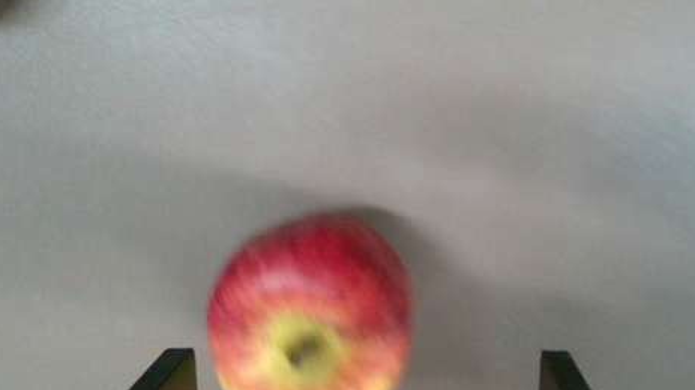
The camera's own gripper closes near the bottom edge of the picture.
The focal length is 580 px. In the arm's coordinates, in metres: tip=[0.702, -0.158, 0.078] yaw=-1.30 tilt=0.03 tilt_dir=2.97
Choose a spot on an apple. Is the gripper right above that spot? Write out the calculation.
Apple: pixel (311, 302)
Spot straight below the gripper: (371, 354)
Offset right in the picture ~ -0.018 m
Offset up in the picture ~ 0.017 m
Picture right, in the arm's axes = (cos(yaw), sin(yaw)) = (cos(-1.30), sin(-1.30)) = (0.267, -0.964)
Picture up, in the arm's axes = (-sin(yaw), cos(yaw)) = (0.964, 0.267)
Move = offset right * picture right + offset up * picture up = -0.018 * (0.267, -0.964) + 0.017 * (0.964, 0.267) = (0.012, 0.022) m
Target = tip + move = (0.702, -0.158) + (0.012, 0.022) = (0.714, -0.136) m
Length of the move = sqrt(0.012**2 + 0.022**2) = 0.025 m
Lined up (within 0.02 m)? 0.025 >= 0.02, so no
